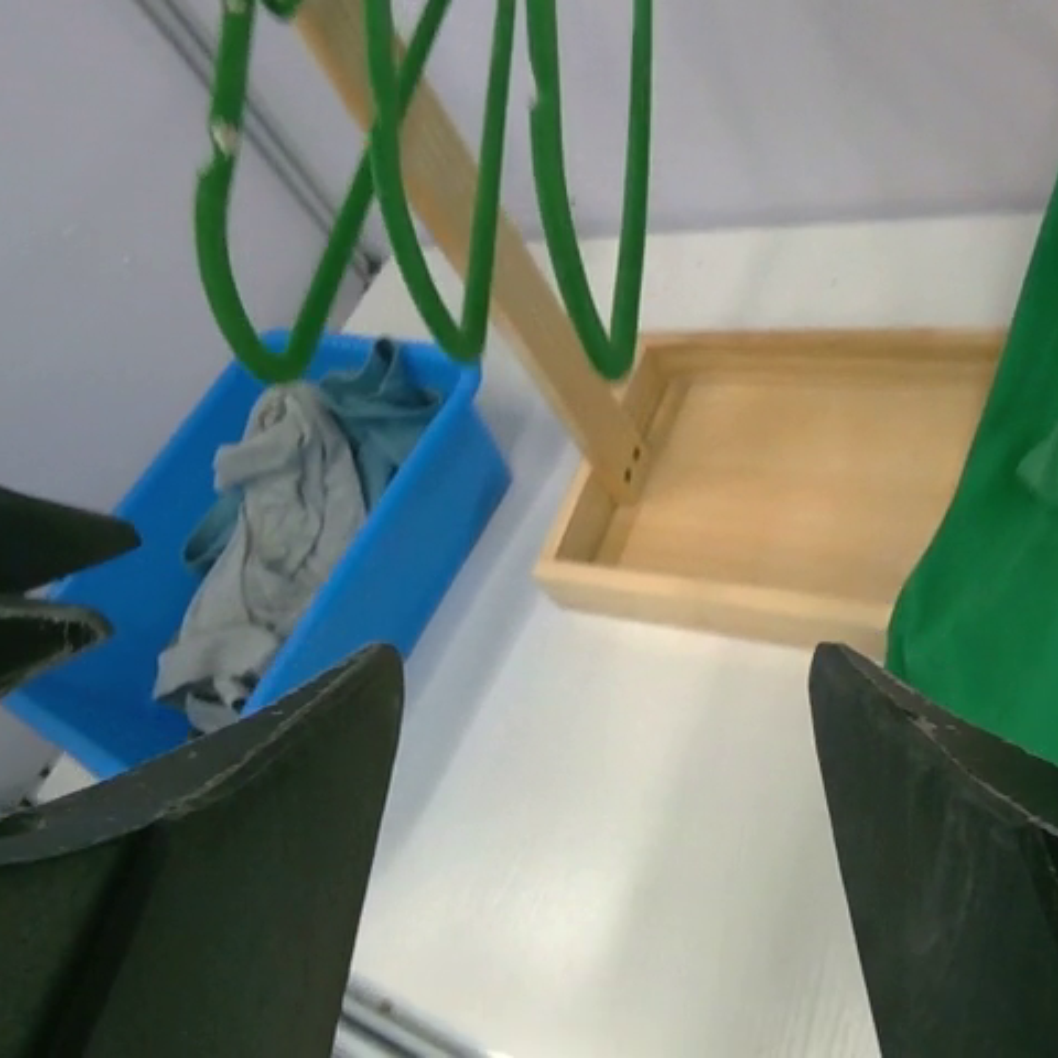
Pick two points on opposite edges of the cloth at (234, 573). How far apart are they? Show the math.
True span ≈ 26.1 cm
Endpoints: (156, 694), (334, 419)
Apparent span = √((334 - 156)² + (694 - 419)²) = 328 px
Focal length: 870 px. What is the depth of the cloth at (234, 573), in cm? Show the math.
Distance = focal length × true span / apparent span = 870 × 26.1 / 328 = 69.2 cm
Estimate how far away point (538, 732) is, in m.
0.612
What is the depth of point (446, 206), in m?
0.469
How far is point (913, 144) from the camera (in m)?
0.695
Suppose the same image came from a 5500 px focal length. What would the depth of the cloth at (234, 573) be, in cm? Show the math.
Distance = focal length × true span / apparent span = 5500 × 26.1 / 328 = 437.7 cm
